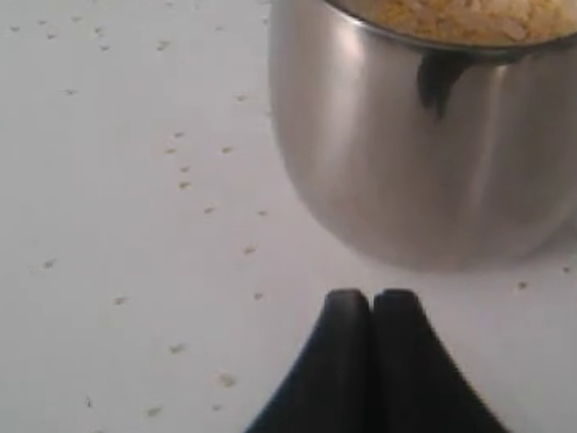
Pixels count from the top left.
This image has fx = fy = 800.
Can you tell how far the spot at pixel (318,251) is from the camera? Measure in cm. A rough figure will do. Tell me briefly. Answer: About 19 cm from the camera.
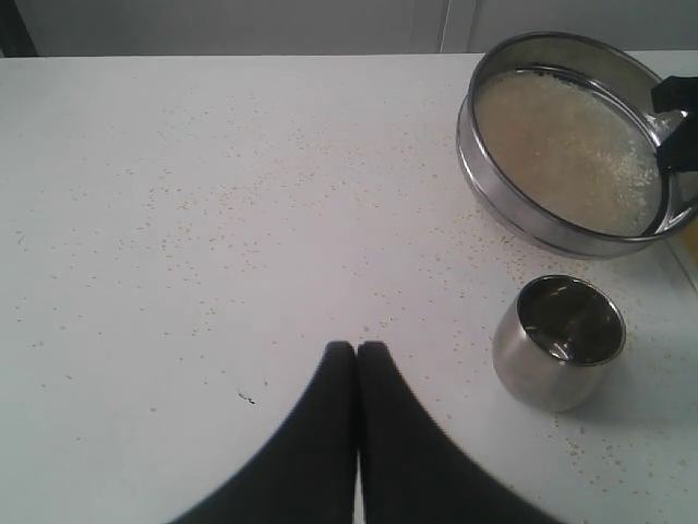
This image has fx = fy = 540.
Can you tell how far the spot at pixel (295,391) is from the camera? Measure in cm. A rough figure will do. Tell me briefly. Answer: About 38 cm from the camera.
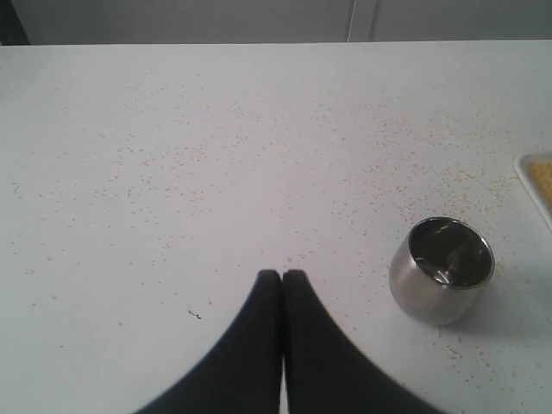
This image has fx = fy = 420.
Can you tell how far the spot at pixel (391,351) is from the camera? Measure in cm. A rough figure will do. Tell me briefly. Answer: About 36 cm from the camera.
